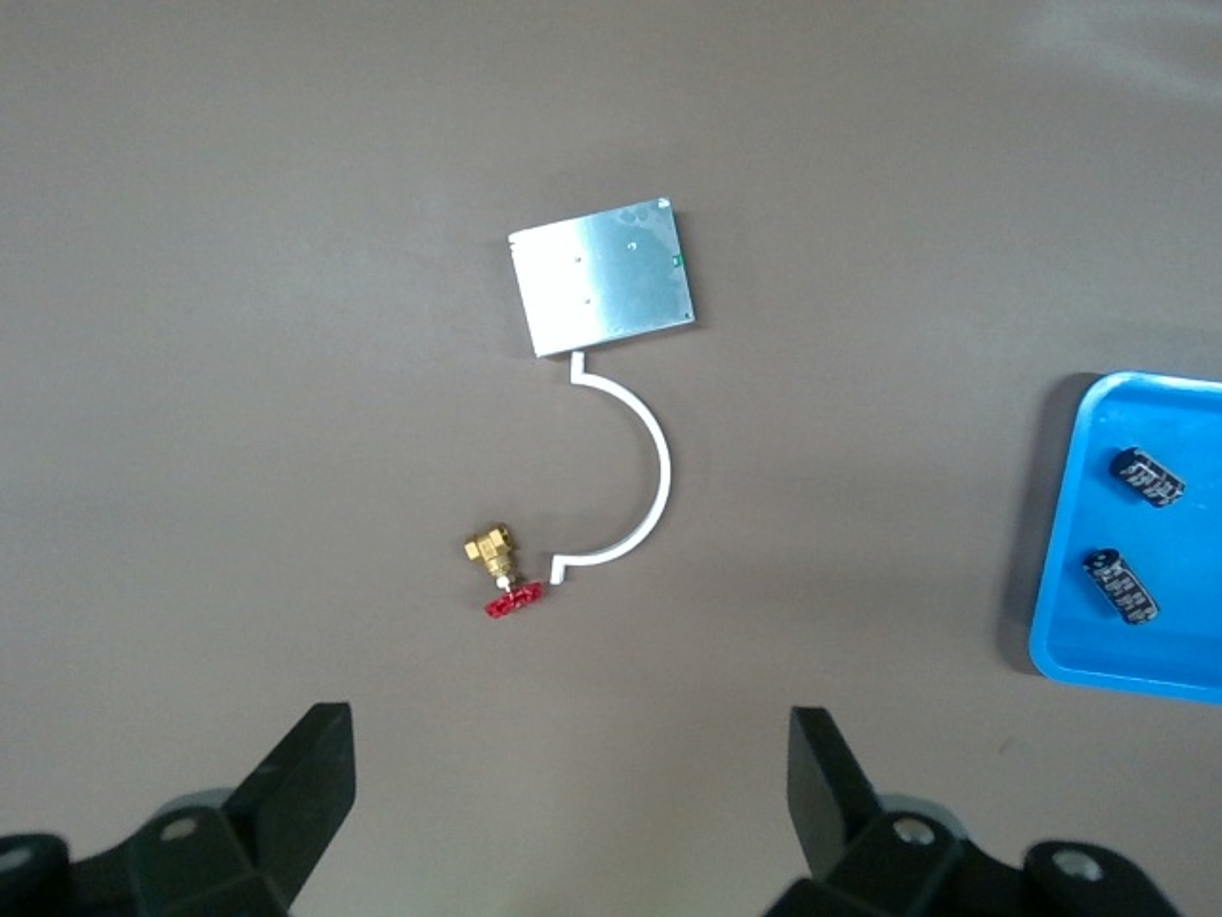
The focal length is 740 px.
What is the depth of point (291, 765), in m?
0.124
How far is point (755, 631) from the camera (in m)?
0.657
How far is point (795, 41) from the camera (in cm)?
59.1
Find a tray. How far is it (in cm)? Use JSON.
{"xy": [1062, 633], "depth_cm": 64.4}
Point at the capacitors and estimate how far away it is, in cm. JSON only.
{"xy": [1148, 474], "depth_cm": 59.6}
